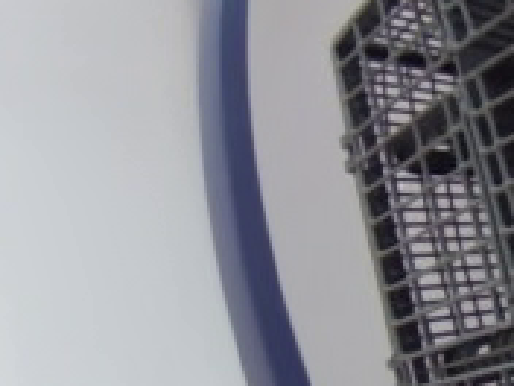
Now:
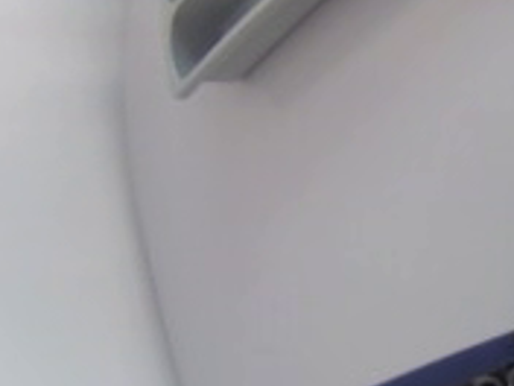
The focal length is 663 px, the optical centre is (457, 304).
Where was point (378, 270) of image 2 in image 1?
hidden
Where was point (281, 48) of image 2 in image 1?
out of view
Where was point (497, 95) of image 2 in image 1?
out of view
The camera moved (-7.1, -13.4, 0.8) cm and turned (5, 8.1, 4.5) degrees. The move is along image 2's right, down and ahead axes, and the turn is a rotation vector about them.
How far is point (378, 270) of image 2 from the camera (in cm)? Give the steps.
Match in image 1: hidden, so can't triangulate
Depth by eye ≈ 43.7 cm
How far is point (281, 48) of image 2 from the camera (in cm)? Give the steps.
Match in image 1: out of view, so can't triangulate
Depth by eye ≈ 48.8 cm
